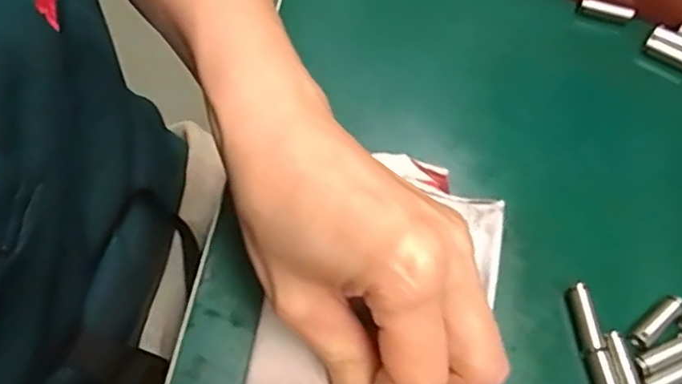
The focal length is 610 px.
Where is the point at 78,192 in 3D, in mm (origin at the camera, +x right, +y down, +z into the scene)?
(-109, 0, 249)

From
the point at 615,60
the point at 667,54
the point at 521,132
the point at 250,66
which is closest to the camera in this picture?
the point at 250,66

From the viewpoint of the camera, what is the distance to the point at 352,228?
0.180 m

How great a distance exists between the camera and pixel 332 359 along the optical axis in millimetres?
206

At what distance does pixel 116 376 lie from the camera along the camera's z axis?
0.323 m

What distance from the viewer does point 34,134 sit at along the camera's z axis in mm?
198

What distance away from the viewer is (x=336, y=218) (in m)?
0.183

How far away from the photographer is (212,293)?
23.1 centimetres

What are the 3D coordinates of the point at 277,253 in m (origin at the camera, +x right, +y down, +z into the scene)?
(-0.020, 0.020, 0.193)

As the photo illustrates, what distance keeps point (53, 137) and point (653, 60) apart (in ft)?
0.899

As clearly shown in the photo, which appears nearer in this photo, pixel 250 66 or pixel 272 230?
pixel 272 230

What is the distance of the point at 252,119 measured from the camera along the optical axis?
0.674 ft

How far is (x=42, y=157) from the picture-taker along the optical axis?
207 mm

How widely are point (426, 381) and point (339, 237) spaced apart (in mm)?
49

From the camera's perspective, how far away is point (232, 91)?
0.212 metres

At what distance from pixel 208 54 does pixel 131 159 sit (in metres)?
0.111

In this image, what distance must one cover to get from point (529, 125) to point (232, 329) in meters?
0.237

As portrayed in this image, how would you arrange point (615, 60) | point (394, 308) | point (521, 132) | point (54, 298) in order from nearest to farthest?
point (394, 308), point (54, 298), point (615, 60), point (521, 132)

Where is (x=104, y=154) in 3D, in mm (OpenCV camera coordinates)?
(-105, -17, 267)

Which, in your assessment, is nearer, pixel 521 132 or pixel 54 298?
pixel 54 298

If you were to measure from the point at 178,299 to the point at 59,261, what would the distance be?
0.147 metres

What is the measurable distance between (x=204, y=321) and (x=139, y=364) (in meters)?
0.135

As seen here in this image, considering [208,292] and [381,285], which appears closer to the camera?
[381,285]
